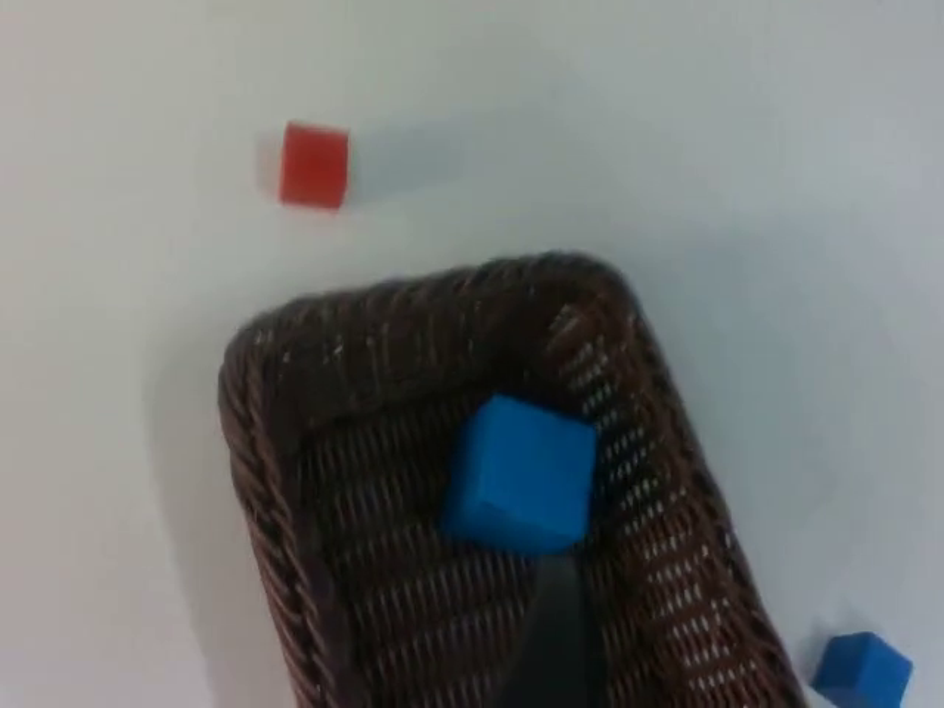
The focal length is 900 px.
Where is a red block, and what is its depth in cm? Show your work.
Pixel: (313, 164)
Endpoints: (309, 207), (319, 127)
Apparent size = √((319 − 309)² + (207 − 127)²) = 81 px
Physical size ≈ 3.8 cm
Distance from the camera = focal length × physical size / apparent size = 900 × 3.8 / 81 = 42.2 cm
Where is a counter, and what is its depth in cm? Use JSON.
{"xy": [708, 161], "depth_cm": 53.9}
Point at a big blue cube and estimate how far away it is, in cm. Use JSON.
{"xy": [519, 474], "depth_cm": 36.4}
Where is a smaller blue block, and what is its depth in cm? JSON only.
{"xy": [859, 671], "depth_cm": 42.7}
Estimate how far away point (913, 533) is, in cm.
49.3
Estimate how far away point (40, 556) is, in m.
0.363
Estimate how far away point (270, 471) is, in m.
0.333
